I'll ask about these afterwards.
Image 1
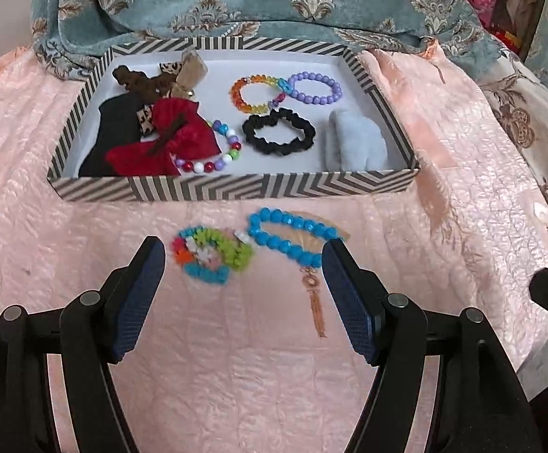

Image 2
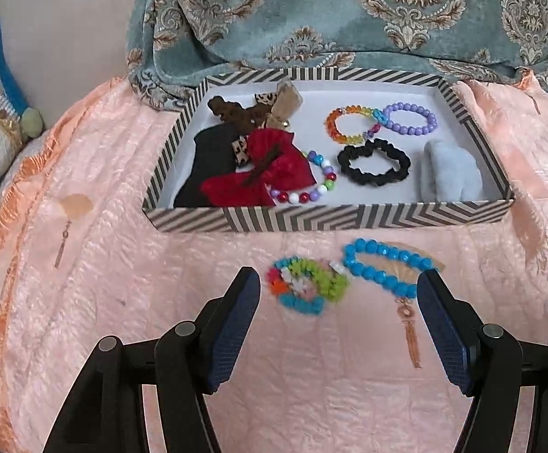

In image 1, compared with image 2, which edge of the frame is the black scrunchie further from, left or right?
right

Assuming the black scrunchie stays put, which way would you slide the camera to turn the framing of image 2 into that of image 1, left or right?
right

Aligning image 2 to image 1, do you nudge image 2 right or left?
left

